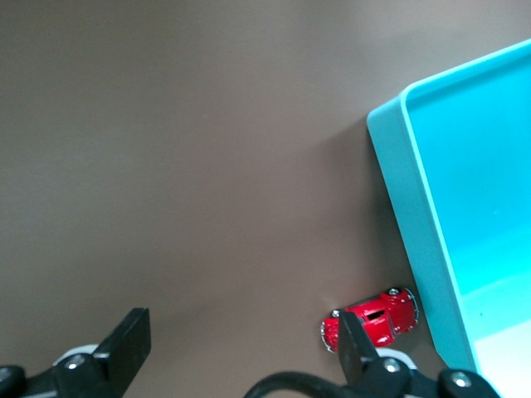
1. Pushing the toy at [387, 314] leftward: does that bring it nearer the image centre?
Yes.
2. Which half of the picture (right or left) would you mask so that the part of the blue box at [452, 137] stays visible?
Left.
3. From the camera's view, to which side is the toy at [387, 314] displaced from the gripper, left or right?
Right.
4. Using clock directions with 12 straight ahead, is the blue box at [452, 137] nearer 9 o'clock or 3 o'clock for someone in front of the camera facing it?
9 o'clock.
